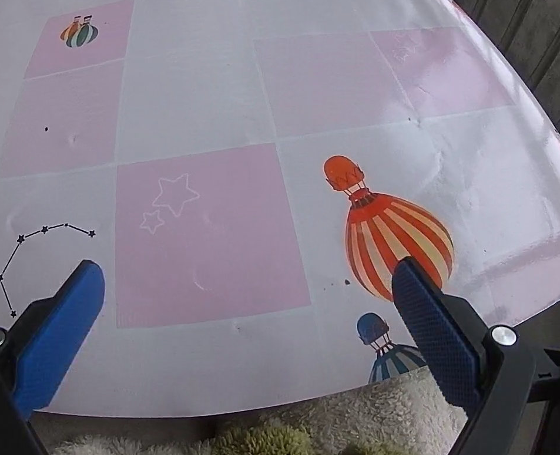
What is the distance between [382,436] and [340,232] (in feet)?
0.524

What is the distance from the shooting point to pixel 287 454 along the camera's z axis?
0.199m

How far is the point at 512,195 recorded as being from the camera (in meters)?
0.201

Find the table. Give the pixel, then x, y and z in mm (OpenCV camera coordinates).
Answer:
[188,96], at (-61, -86, 222)

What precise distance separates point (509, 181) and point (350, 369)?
157 millimetres

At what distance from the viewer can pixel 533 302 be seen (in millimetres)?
175

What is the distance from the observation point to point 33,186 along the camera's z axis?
18.7 cm

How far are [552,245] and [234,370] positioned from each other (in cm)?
20.6

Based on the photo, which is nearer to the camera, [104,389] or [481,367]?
[481,367]

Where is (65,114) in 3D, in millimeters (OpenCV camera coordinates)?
(-150, -75, 211)

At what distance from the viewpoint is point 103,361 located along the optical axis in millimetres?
154

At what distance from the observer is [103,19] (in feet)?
0.844

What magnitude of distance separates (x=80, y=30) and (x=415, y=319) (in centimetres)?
33.1

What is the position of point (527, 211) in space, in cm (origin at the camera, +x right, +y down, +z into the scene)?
(16.3, -0.3, 19.7)

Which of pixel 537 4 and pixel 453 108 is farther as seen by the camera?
pixel 537 4

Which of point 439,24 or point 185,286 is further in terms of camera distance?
point 439,24

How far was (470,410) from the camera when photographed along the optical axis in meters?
0.065

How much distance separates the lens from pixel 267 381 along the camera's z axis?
158 millimetres
